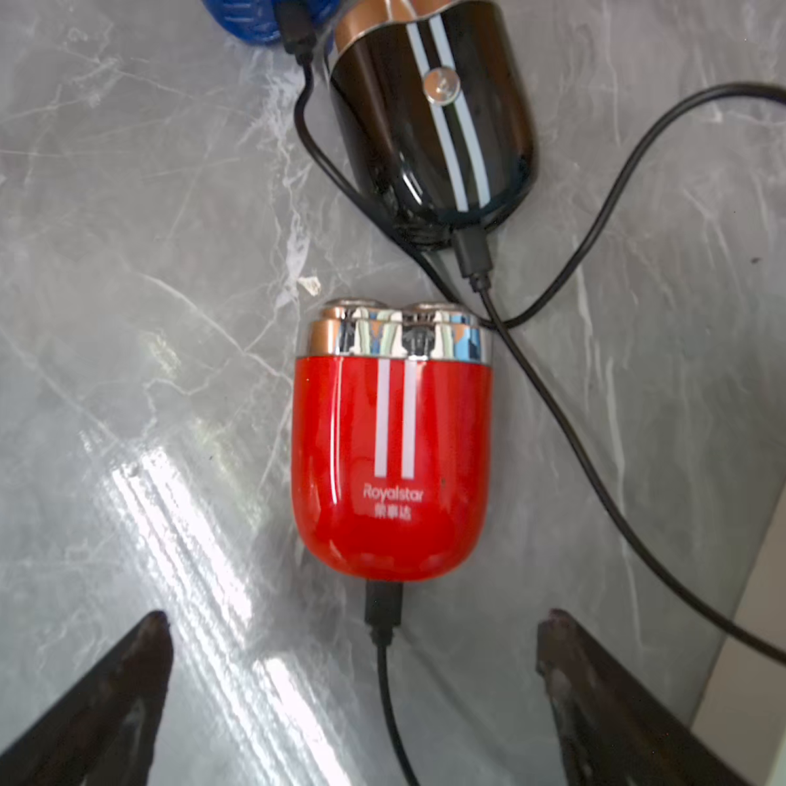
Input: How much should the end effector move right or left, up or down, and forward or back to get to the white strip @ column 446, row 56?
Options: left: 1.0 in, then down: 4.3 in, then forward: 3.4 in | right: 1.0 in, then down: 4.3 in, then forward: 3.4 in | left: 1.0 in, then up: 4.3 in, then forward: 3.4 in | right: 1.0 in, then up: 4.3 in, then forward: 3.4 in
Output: right: 1.0 in, then up: 4.3 in, then forward: 3.4 in
